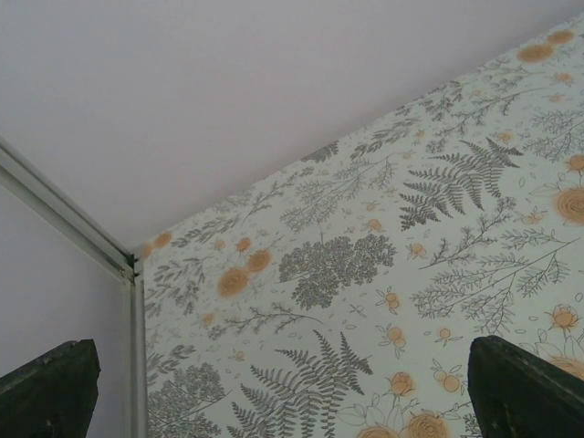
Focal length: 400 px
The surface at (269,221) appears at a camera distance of 0.512 metres.
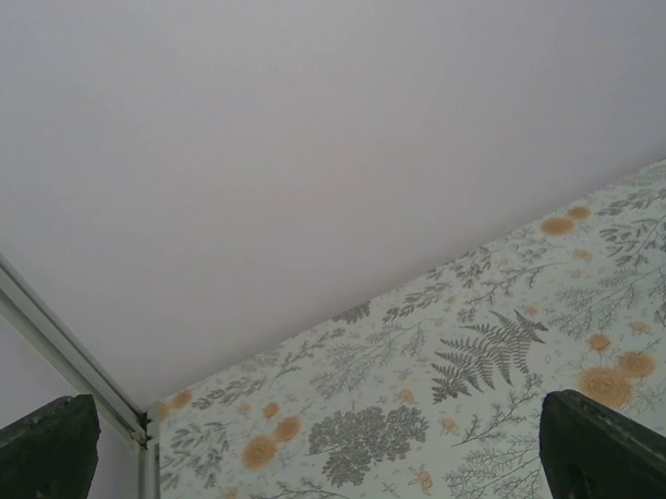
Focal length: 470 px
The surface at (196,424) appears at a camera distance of 0.586 metres.
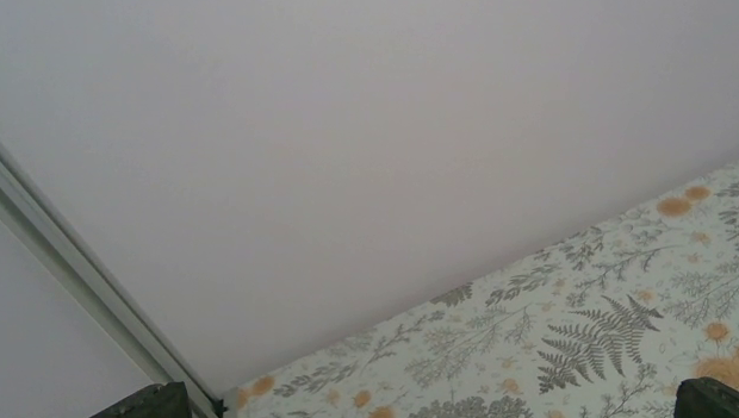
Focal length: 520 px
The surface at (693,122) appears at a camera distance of 0.634 metres.
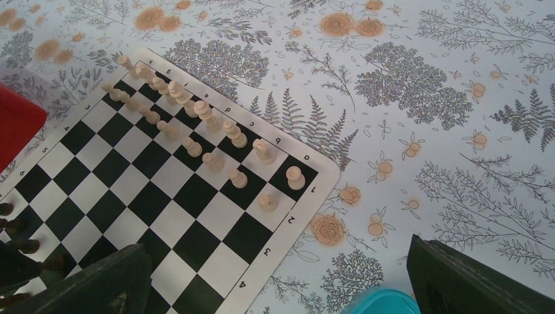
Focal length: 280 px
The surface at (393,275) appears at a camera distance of 0.241 metres.
